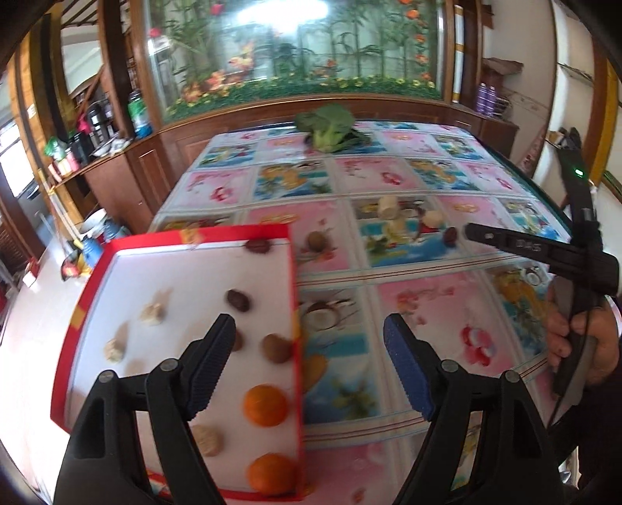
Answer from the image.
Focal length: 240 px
Q: If you measured straight from point x=265, y=390 to the red-rimmed white box at x=117, y=268 with a ruler, what would you get, in cm?
A: 26.7
Q: Quick sanity check: point x=194, y=372 more than 3 centimeters out from the camera?
A: Yes.
Q: What is the Euclidean distance between point x=296, y=124 and point x=280, y=68, in cm?
A: 95.5
Q: At what distance from the camera does the red-rimmed white box at x=117, y=268 appear, in cm?
A: 25.0
Q: Does point x=265, y=390 fall at a range of less than 20 centimeters from the camera?
A: Yes.
